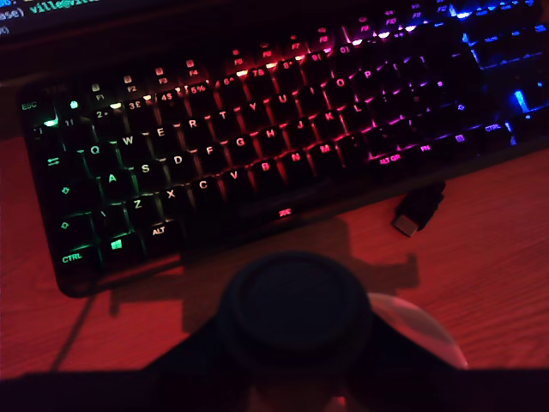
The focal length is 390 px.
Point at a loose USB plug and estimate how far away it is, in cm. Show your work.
Position in the image: (419, 210)
Endpoints: (400, 231), (436, 182)
Span in pixels = √((436 − 400)² + (231 − 182)²) = 61 px
Actual span ≈ 4.2 cm
Depth = focal length × actual span ÷ span in pixels = 390 × 4.2 ÷ 61 = 26.9 cm
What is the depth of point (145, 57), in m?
0.240
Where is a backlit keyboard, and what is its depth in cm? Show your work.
Position in the image: (258, 138)
Endpoints: (268, 29), (318, 217)
Span in pixels = √((318 − 268)² + (217 − 29)²) = 195 px
Actual span ≈ 12.4 cm
Depth = focal length × actual span ÷ span in pixels = 390 × 12.4 ÷ 195 = 24.8 cm
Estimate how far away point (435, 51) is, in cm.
25.5
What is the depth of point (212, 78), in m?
0.239
